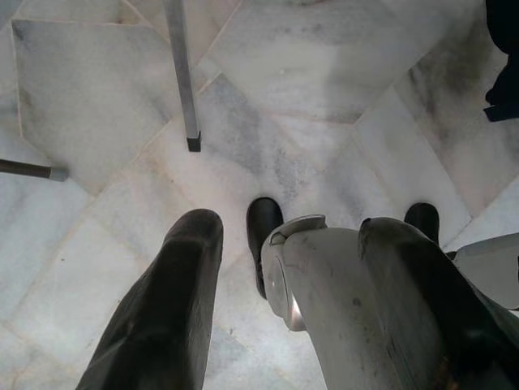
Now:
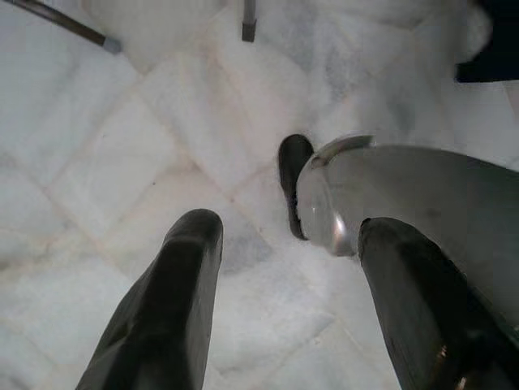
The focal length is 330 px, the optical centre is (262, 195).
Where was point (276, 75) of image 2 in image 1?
[227, 182]
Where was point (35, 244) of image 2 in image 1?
out of view
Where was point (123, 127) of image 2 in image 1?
[81, 251]
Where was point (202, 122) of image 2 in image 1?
[160, 236]
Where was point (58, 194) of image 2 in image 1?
[20, 325]
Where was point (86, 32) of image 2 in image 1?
[29, 171]
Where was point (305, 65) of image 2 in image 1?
[254, 169]
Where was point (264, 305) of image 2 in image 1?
out of view
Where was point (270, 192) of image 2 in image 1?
[235, 295]
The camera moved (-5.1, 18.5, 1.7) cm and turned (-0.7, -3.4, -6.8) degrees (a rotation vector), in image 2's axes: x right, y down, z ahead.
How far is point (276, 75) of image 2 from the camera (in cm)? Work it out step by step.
Match in image 1: (227, 182)
Lens distortion: small
With the camera's turn undone = (227, 182) rotated by (0.7, 3.4, 6.8) degrees = (249, 175)
Shift in y = 175 - 75 = 100 px
Pixels from centre = 175 - 195 = -20 px
Depth = (focal length * move down - pixels from centre * move ahead) / shift = (330 * 18.5 - (-20) * 1.7) / 100 = (6105 - (-34)) / 100 = 6139 / 100 = 61.4 cm
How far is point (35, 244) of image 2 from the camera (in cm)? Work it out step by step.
Match in image 1: out of view, so can't triangulate
Depth: about 63.6 cm
